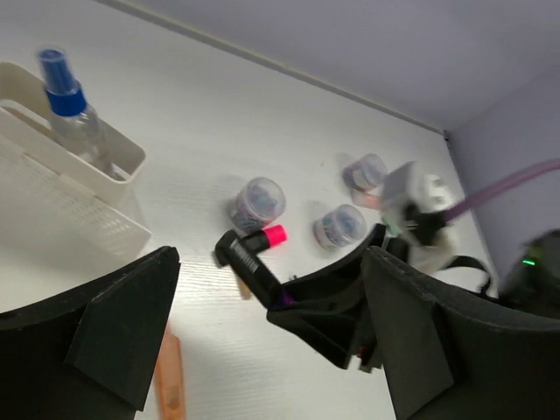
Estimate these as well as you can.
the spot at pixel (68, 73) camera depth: 20.5 cm
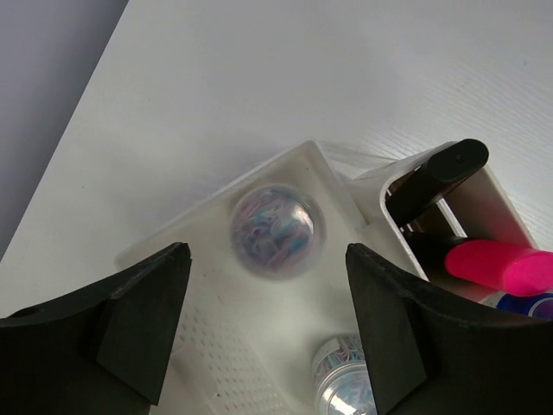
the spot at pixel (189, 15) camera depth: 25.4 cm
